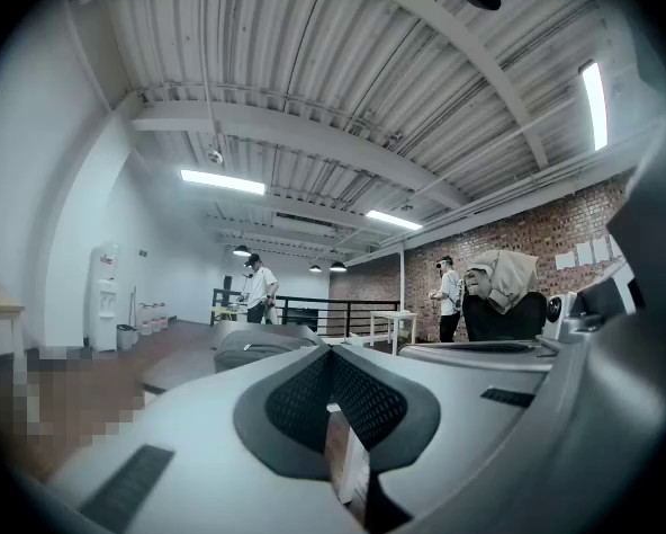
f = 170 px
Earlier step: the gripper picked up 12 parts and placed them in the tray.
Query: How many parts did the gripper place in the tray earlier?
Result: 12 parts
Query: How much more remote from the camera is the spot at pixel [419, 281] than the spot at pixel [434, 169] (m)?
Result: 1.96 meters.
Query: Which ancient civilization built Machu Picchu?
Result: The Inca
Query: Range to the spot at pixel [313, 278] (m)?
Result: 6.70 meters.
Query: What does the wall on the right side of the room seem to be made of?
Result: It seems to be made of brick.
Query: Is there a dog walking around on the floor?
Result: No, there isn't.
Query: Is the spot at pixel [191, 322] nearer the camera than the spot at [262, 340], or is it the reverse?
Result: The spot at [262, 340].
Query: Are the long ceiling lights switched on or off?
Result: The long ceiling lights are switched on.
